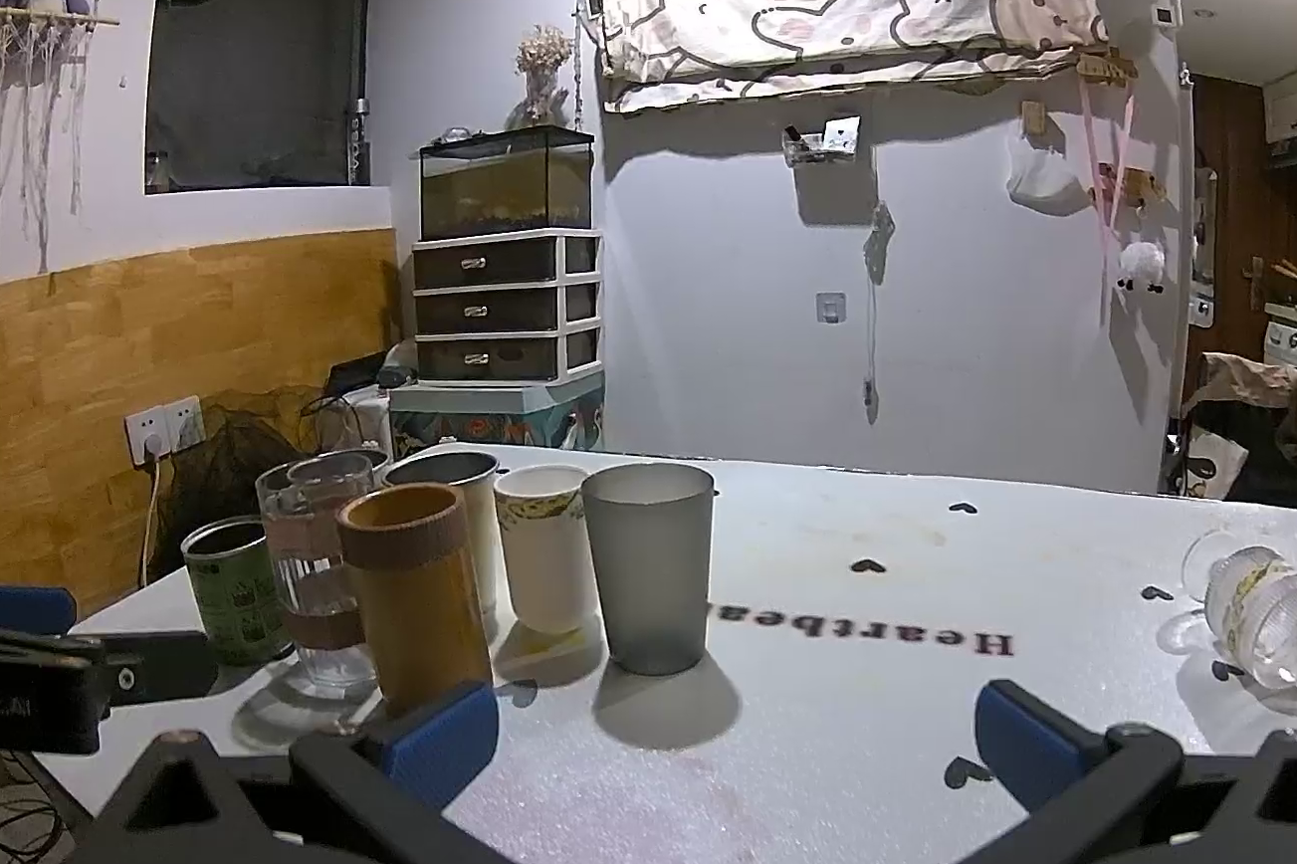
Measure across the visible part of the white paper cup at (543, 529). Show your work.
Actual size ≈ 10.8 cm
Edges: (538, 466), (552, 633)
Size in pixels = √((552 - 538)² + (633 - 466)²) = 168 px
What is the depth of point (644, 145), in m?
1.308
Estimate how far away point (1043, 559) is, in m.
0.563
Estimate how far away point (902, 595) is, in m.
0.514
